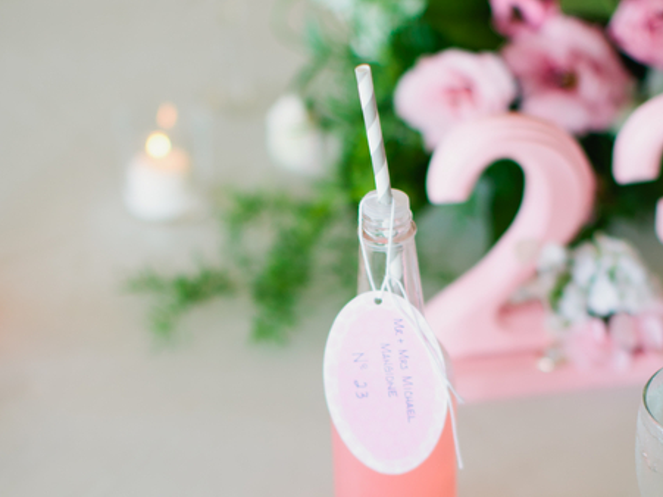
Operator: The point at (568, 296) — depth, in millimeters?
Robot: 911
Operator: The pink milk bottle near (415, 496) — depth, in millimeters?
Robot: 756
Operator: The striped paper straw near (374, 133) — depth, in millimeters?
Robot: 666
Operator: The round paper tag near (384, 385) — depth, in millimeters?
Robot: 717
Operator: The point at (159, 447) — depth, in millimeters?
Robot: 888
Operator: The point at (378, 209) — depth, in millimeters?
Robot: 678
